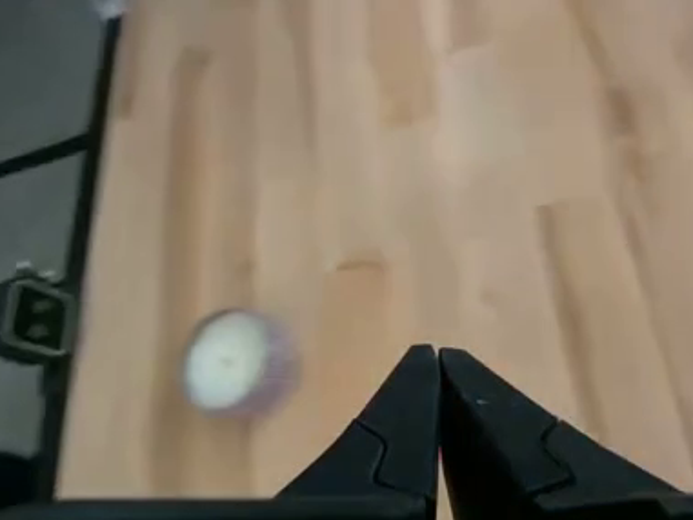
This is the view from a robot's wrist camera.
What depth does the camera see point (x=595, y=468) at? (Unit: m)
About 0.061 m
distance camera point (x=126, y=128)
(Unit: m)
About 0.501 m
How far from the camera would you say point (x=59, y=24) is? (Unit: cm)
About 61.9 cm
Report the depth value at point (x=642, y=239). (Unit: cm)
About 29.8 cm
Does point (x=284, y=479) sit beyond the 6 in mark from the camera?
Yes
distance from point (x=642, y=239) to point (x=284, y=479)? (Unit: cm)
About 23.0 cm
